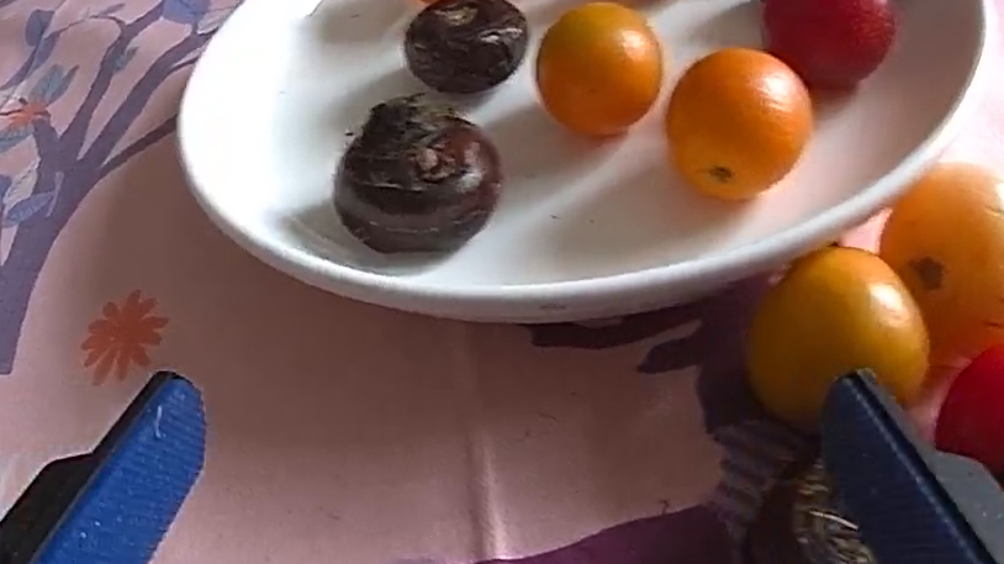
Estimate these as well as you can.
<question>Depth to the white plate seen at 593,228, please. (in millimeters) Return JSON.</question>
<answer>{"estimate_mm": 187}</answer>
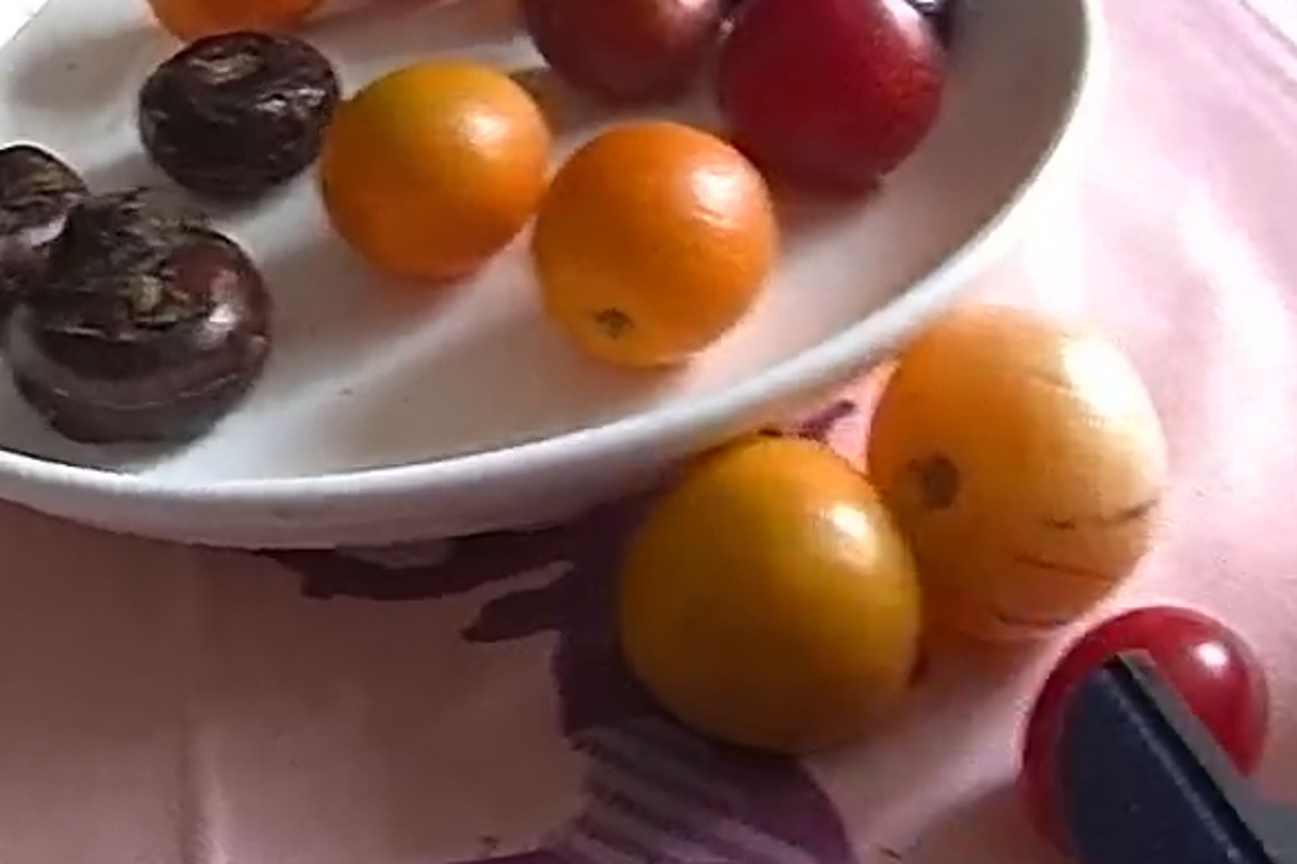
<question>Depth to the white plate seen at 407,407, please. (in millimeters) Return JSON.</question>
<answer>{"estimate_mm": 210}</answer>
